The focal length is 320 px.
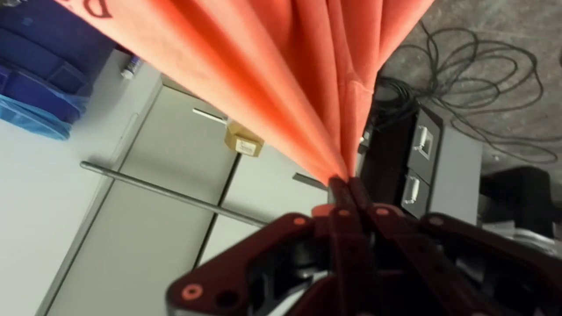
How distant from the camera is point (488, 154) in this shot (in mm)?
1891

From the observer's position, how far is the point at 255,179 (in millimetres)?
1976

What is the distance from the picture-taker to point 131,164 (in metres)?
1.81

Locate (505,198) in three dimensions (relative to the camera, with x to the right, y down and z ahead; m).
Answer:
(1.322, 0.235, 1.909)

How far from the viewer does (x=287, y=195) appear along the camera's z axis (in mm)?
2020

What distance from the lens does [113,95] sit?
1.78m

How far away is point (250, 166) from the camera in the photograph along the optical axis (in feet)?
6.49

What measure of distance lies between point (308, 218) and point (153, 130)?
1.93 metres

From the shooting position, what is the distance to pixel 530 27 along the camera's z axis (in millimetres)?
1137

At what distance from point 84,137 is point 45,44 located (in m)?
0.48

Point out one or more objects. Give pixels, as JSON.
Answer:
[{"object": "shirt", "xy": [303, 79]}]

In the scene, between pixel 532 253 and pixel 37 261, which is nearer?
pixel 532 253

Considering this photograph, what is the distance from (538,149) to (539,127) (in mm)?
208

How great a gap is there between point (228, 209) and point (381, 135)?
3.193 feet

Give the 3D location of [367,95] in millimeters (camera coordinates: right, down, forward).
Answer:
(46, -34, 172)

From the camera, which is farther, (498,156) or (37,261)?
(498,156)

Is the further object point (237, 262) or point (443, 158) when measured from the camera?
point (443, 158)

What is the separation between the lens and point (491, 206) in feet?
6.51
